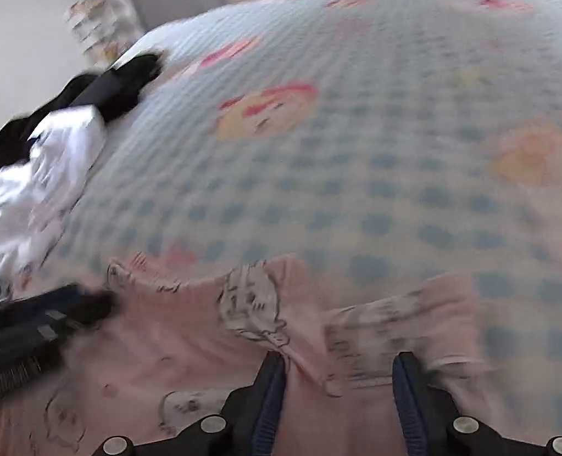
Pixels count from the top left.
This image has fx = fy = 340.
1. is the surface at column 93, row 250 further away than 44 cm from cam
No
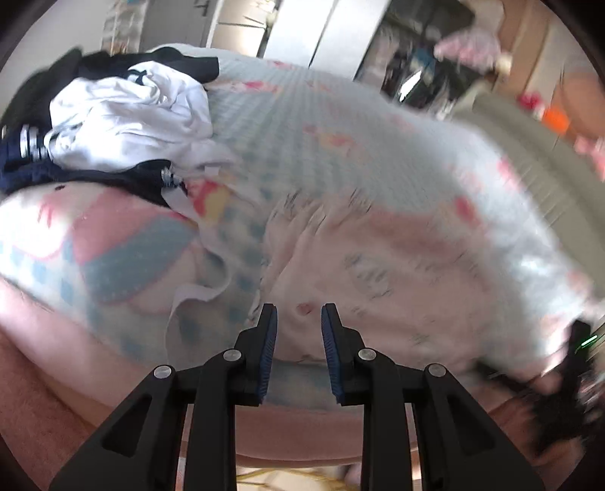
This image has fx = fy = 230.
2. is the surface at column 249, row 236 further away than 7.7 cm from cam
Yes
